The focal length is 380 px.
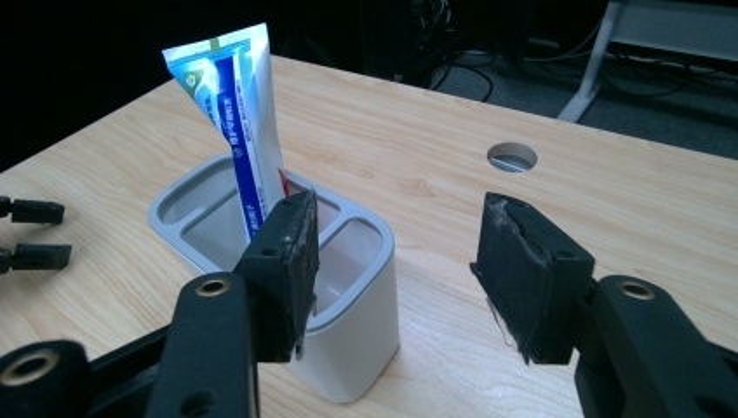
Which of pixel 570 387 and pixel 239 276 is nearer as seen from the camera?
pixel 239 276

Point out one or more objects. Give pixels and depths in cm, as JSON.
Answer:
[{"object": "toothpaste tube", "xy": [237, 122], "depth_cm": 18.4}, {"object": "holder", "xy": [352, 291], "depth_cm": 17.1}]

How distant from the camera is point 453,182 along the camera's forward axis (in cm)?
37.5

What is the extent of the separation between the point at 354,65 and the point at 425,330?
165.5 cm

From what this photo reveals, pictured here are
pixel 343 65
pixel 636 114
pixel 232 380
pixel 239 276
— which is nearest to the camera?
pixel 232 380

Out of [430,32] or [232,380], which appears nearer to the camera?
[232,380]

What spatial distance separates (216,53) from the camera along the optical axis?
0.186 meters

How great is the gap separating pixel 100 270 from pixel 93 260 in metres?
0.019

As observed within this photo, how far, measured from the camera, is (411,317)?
282mm

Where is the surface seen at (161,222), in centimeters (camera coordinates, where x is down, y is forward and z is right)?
(0.8, 21.9, -12.1)

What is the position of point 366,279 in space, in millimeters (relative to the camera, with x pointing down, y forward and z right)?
(33, 174, -1)

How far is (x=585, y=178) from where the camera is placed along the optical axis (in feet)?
1.172

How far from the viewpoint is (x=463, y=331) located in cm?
27.0

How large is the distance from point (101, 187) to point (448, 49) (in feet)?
5.513

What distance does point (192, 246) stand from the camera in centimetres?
21.9

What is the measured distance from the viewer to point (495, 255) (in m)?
0.095

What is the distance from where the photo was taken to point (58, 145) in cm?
51.1

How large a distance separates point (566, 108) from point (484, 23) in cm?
58.4
